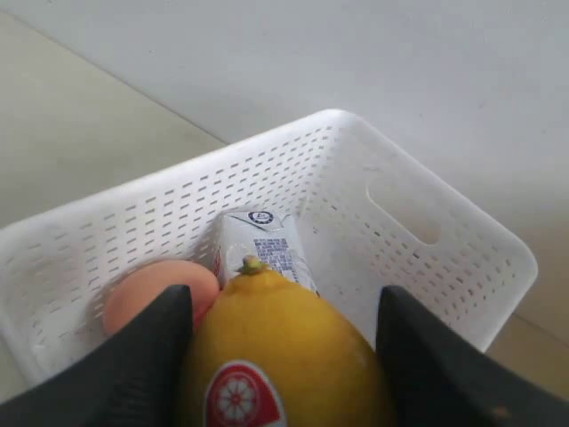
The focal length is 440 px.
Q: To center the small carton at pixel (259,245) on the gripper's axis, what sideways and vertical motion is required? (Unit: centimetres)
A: Go 1.3 centimetres left and 3.2 centimetres down.
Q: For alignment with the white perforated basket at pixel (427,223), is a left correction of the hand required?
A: no
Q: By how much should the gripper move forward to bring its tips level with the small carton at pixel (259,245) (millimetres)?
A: Around 109 millimetres forward.
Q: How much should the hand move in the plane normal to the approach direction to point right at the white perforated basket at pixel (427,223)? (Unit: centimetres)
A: You'd move 8.5 centimetres right and 3.2 centimetres down.
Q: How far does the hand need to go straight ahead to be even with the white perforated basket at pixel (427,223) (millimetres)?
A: That'd be 136 millimetres.
